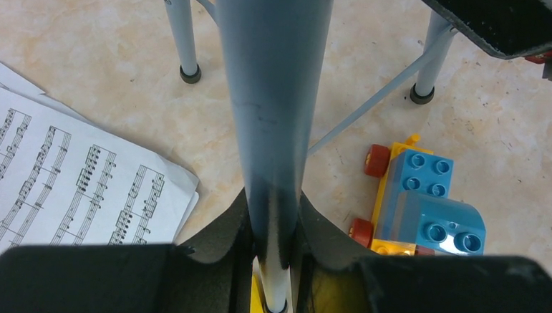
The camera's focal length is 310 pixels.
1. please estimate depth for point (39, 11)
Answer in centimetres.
About 33 centimetres.
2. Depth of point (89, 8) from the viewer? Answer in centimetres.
About 33 centimetres.
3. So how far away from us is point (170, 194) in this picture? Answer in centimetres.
About 26 centimetres.
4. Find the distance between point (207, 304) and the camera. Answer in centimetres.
About 6 centimetres.
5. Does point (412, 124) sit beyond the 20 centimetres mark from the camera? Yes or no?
Yes.
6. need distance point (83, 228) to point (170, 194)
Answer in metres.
About 0.09 metres.
